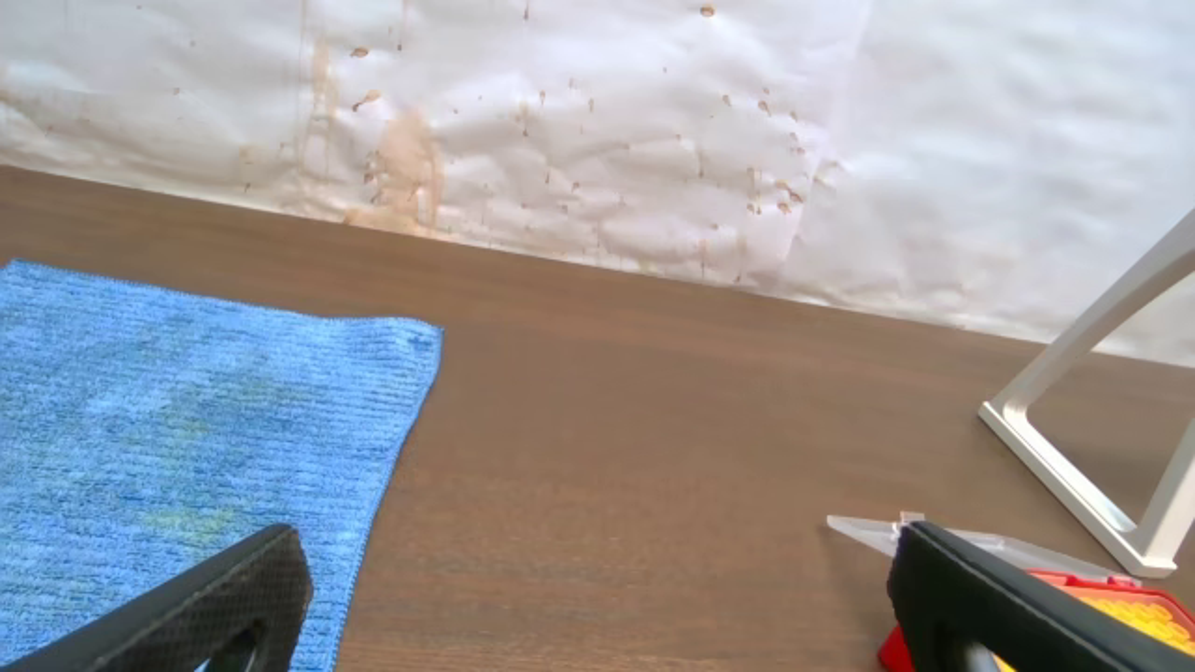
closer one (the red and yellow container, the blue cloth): The red and yellow container
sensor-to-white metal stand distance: 37.1 cm
